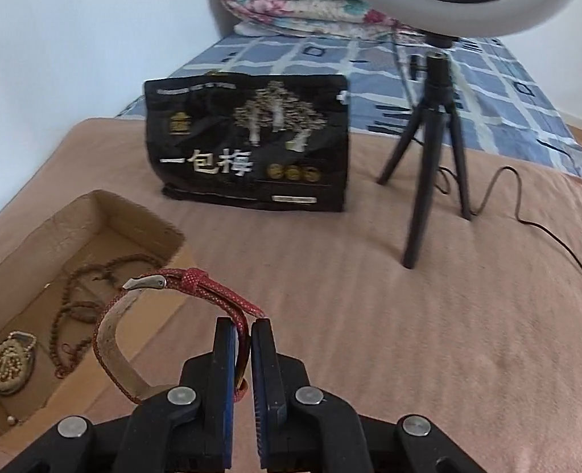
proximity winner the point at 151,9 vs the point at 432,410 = point at 432,410
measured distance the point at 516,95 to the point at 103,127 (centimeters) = 94.4
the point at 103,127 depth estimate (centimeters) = 55.8
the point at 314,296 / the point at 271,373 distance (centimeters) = 23.6
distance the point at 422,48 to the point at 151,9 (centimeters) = 75.1
